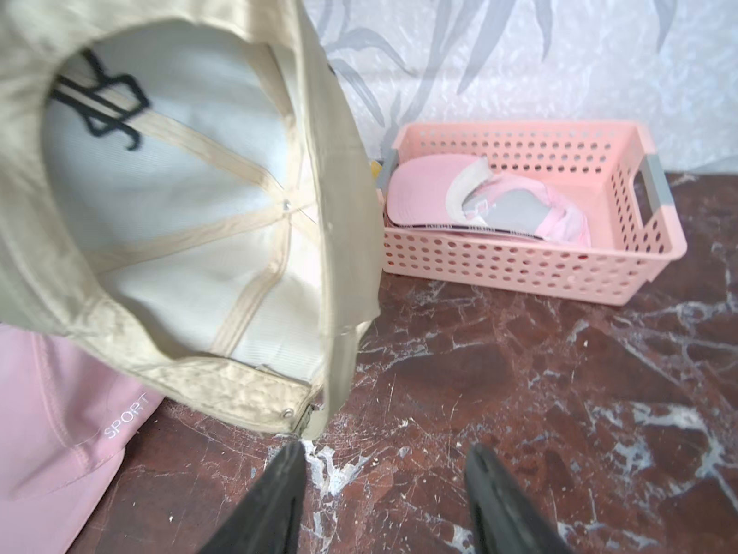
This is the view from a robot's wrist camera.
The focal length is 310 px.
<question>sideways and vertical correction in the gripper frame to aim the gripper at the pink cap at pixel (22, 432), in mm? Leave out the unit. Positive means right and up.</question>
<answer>[-302, -135]</answer>
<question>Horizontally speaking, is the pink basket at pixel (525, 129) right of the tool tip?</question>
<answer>yep</answer>
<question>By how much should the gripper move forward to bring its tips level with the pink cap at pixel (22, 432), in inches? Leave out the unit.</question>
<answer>4.5</answer>
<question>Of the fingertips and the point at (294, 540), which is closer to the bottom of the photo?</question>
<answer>the point at (294, 540)</answer>
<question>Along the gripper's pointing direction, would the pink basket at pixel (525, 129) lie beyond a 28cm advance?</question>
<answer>yep</answer>
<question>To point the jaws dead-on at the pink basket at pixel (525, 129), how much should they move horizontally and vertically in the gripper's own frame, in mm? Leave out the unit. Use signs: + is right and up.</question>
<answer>[186, 69]</answer>
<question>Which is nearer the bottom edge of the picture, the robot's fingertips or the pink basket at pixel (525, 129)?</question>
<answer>the robot's fingertips</answer>
